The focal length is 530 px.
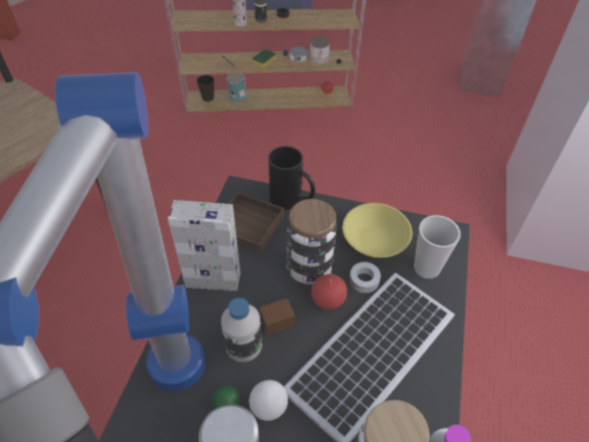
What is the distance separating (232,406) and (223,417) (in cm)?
1.8

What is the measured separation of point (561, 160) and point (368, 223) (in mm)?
996

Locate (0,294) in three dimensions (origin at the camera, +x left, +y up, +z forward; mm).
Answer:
(239, -60, 456)

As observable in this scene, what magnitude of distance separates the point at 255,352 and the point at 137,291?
0.844 feet

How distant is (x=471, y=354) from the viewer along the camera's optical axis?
5.928 feet

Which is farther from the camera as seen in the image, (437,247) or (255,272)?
(255,272)

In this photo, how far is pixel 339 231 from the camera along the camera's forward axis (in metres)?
1.042

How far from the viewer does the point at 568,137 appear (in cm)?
162.1

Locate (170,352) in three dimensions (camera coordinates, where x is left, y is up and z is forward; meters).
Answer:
(0.175, -0.188, 0.771)

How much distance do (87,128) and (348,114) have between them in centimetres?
224.3

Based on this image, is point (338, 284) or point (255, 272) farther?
point (255, 272)

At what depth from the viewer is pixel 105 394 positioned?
1722 millimetres

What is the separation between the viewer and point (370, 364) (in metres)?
0.840

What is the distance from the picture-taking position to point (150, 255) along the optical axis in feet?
2.101

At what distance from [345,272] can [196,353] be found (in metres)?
0.306

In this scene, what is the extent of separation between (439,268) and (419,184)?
1.457 metres

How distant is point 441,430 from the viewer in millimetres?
671

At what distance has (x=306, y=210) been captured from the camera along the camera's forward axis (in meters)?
0.878

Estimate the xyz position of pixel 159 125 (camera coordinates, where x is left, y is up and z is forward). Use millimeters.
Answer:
(631, 448, 2570)

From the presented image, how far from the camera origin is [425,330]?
882mm
